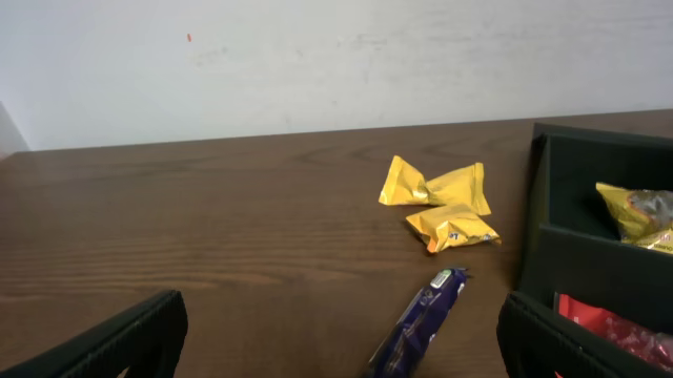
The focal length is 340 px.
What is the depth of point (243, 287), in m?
0.31
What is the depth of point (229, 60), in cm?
54.5
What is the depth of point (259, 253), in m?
0.35
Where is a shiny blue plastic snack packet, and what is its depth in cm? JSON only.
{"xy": [398, 356], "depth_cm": 21.5}
